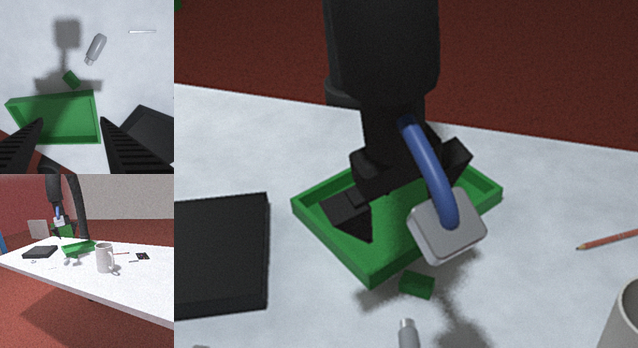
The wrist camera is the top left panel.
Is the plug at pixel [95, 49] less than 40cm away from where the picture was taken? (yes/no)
Yes.
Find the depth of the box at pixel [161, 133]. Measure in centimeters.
25.4cm.
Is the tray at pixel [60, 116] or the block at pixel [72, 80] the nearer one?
The block.
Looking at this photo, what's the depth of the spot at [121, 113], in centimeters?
27.0cm.
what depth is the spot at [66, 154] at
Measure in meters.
0.380m.
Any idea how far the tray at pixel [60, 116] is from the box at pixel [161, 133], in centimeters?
24.3cm.
